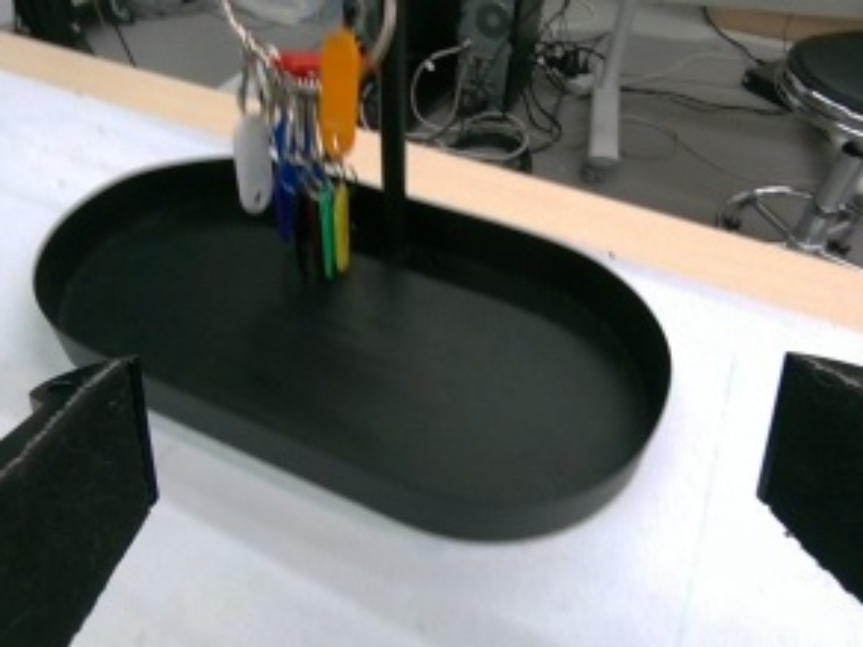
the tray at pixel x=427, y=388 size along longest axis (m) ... 0.29
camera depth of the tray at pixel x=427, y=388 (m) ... 0.29
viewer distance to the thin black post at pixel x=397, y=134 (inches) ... 11
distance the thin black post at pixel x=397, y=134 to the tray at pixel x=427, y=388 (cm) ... 12
